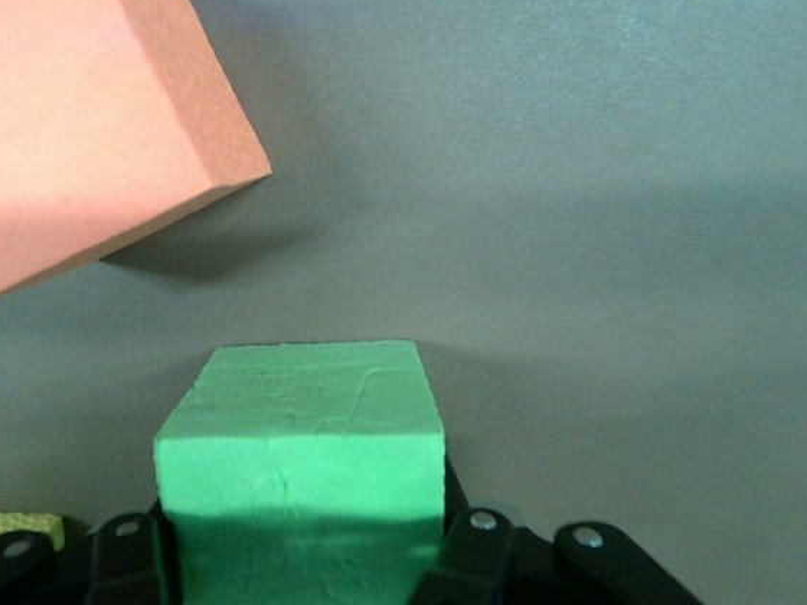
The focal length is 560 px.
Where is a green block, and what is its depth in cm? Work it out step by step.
Position in the image: (300, 453)
Edges: (157, 473), (443, 473)
Size in the image = 443 - 157 = 286 px
Real size ≈ 5.6 cm
Depth = focal length * real size / size in the image = 560 * 5.6 / 286 = 11.0 cm
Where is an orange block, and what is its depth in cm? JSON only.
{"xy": [69, 118], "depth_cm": 10.0}
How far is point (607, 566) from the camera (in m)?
0.096
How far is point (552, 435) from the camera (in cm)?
17.2
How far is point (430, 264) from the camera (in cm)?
16.4
